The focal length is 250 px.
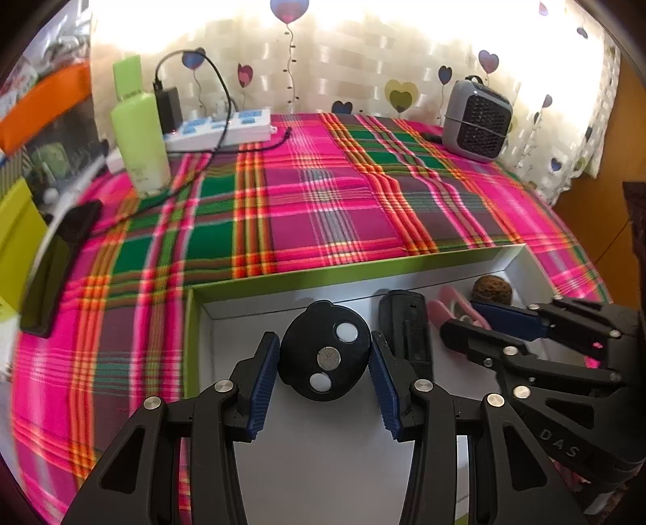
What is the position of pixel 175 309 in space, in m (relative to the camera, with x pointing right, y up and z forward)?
(-0.095, -0.022, 0.139)

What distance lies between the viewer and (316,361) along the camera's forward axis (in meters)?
0.105

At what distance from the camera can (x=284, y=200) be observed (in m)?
0.207

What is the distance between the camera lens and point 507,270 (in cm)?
17.5

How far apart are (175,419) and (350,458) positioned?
84mm

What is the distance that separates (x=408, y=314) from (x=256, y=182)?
0.181 metres

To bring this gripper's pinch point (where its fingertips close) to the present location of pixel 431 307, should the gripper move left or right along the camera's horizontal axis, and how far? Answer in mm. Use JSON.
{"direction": "right", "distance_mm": 67}

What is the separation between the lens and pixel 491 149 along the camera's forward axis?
0.298 meters

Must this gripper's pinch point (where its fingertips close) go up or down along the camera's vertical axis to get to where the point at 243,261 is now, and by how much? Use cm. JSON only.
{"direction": "up", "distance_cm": 4.4}

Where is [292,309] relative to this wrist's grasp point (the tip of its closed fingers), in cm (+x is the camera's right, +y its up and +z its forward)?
(-1.7, 1.5, 1.3)

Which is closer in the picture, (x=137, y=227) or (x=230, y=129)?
(x=137, y=227)

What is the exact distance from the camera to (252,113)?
29.3 centimetres

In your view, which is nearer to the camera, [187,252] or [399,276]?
[399,276]

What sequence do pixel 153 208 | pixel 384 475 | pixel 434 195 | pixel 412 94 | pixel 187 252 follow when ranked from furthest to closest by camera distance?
1. pixel 412 94
2. pixel 434 195
3. pixel 153 208
4. pixel 187 252
5. pixel 384 475

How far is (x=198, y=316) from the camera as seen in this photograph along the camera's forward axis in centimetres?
11.5

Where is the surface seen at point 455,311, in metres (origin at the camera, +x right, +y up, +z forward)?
(0.082, -0.023, 0.137)

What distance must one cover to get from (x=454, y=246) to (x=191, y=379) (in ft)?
0.690

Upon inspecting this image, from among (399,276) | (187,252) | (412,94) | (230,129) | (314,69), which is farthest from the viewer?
(412,94)

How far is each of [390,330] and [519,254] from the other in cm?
14.2

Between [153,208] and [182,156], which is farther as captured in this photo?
[182,156]

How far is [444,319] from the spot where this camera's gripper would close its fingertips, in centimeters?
7.4

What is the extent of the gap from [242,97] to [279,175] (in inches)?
10.16

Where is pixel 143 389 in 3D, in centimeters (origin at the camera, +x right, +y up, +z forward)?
(-10.5, -6.7, 10.6)

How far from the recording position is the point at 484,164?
0.328 meters

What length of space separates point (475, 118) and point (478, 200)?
14.9 centimetres

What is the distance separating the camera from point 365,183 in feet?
0.752

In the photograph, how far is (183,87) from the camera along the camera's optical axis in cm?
30.0
